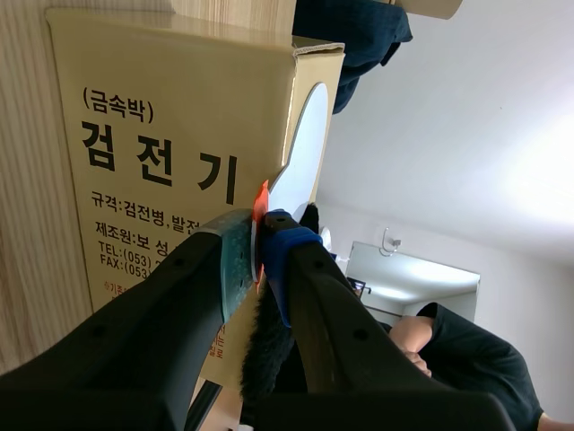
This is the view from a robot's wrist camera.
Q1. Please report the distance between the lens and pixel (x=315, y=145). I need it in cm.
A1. 16.8 cm

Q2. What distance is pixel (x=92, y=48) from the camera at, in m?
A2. 0.131 m

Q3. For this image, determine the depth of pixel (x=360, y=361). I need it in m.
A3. 0.060 m

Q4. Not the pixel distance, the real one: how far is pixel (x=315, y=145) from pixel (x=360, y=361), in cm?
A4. 12.2 cm

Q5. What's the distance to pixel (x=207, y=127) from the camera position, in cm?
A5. 12.9 cm

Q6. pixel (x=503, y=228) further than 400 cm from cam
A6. no

